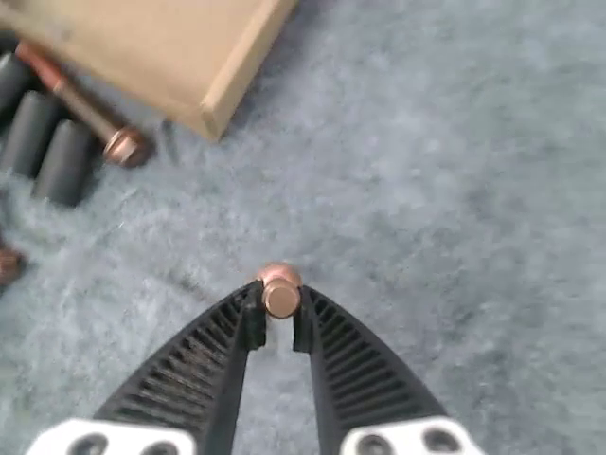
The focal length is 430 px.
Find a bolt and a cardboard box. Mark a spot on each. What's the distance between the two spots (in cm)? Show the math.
Bolt: at (282, 296), depth ≈ 12.5 cm
Cardboard box: at (187, 56), depth ≈ 22.3 cm
Gap in the image plane ≈ 12.0 cm
Depth gap = 22.3 - 12.5 = 9.8 cm
Straight-line distance = √(gap in the image plane² + depth gap²) = √(12.0² + 9.8²) = 15.5 cm
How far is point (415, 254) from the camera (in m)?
0.215
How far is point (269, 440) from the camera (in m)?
0.197
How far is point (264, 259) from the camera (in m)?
0.209
